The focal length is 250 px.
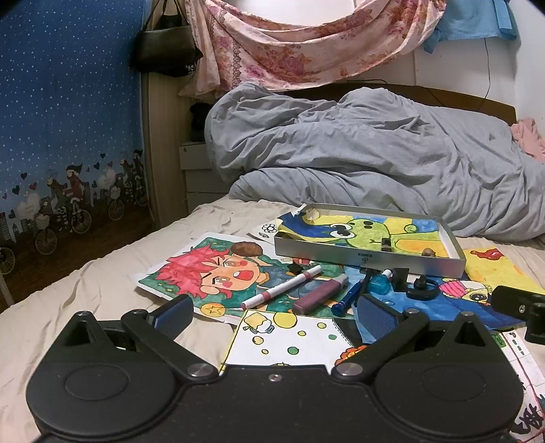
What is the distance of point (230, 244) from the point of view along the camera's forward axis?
510 mm

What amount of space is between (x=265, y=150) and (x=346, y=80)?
2.405ft

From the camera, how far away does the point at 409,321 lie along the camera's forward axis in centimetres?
8.3

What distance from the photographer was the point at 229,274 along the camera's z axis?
1.318 feet

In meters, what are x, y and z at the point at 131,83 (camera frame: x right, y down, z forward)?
(-0.644, -0.669, 0.849)

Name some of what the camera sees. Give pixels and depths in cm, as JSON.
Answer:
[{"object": "grey duvet", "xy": [358, 153], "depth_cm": 66.0}, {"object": "shallow silver tray", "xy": [368, 257], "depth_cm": 39.9}, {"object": "teal bottle", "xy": [380, 284], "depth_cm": 34.8}, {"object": "white-and-pink marker", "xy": [283, 286], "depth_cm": 35.4}, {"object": "blue pen", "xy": [349, 298], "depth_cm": 32.8}, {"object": "bed", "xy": [85, 290], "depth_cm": 32.8}]

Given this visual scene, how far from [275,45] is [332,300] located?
1.25 m

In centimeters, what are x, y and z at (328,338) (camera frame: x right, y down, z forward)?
(5.8, 11.6, 26.4)

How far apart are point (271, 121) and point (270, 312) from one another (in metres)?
0.75

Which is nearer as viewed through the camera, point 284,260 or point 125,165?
point 284,260

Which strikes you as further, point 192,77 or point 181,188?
point 181,188

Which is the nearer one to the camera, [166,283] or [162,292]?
[162,292]

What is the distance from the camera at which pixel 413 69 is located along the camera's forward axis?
1.07 meters

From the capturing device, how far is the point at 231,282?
0.38 meters

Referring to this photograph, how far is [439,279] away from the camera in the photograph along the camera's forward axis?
0.35 m

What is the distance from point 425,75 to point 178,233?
1.49 metres

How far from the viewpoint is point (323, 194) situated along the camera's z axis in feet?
2.28

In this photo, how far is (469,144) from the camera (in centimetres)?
61.1
